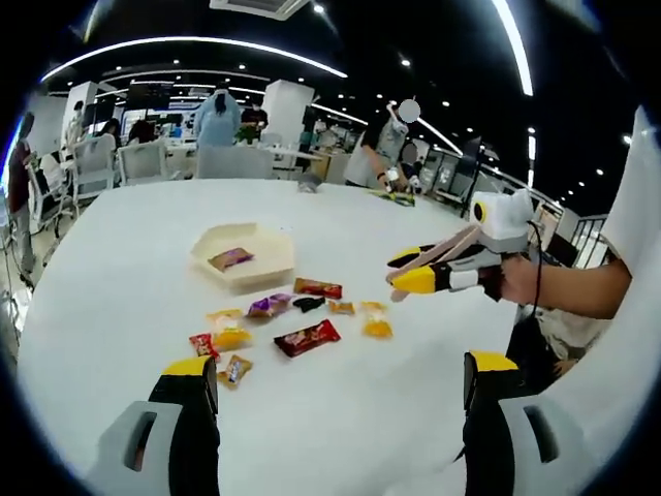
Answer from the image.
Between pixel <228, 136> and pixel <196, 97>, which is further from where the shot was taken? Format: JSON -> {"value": "pixel <196, 97>"}
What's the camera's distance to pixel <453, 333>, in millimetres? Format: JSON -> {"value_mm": 364}
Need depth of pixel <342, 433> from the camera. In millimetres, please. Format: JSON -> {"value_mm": 176}
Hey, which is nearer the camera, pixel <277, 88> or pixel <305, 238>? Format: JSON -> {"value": "pixel <305, 238>"}
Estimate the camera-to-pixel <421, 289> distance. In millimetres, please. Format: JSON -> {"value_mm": 230}
